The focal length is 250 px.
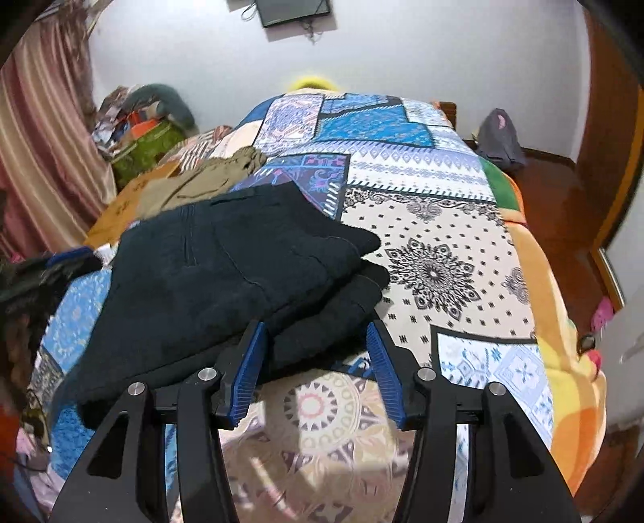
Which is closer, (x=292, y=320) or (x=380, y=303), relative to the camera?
(x=292, y=320)

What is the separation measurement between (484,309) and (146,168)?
1.853 metres

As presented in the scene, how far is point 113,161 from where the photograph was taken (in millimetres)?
1225

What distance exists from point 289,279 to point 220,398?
8.6 centimetres

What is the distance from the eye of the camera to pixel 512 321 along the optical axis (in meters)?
0.183

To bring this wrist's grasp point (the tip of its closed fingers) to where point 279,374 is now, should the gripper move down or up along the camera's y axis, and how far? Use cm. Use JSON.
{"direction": "down", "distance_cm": 2.8}

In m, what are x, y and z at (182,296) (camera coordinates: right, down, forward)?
(-0.085, 0.019, 0.143)

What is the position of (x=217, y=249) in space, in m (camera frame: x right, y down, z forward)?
(-0.070, -0.013, 0.170)

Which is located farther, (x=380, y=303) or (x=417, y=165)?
(x=417, y=165)

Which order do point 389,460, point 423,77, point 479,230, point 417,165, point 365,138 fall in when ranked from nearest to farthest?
1. point 389,460
2. point 479,230
3. point 417,165
4. point 365,138
5. point 423,77

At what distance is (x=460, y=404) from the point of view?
61 mm

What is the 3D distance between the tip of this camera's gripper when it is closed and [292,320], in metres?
0.016

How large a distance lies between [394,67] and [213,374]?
165.7 cm

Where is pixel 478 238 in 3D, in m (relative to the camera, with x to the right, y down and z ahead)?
(0.200, -0.035, 0.253)

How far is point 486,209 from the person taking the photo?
27.7 centimetres

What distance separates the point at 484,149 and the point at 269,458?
5.437 ft

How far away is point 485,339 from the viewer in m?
0.175

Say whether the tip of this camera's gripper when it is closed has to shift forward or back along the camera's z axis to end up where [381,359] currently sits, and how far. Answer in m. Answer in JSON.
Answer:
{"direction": "back", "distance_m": 0.038}

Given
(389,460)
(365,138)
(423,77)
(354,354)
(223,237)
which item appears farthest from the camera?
(423,77)

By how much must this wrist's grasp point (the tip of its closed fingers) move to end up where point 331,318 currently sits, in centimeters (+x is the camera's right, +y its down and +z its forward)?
(0.8, -0.8, 0.8)

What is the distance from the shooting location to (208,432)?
51 millimetres

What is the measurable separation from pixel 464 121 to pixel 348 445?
183.1 centimetres

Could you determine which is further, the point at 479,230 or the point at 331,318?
the point at 479,230

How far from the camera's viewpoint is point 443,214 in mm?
286

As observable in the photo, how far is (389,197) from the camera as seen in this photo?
0.314 meters

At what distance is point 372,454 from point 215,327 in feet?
0.377

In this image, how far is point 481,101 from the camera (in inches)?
42.01
